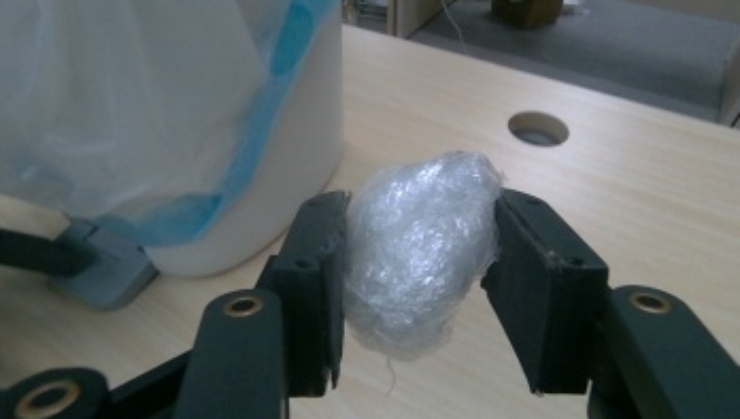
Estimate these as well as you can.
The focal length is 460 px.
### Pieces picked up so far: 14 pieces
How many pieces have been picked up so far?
So far, 14 pieces have been picked up.

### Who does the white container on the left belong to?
I can't tell from the photo who owns it.

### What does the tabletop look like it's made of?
Light wood or wood-look laminate

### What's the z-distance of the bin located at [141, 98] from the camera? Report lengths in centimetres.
17.7

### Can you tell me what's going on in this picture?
A black two-fingered gripper is holding a crumpled ball of clear plastic above a light wooden table, next to a white bin with a plastic liner.

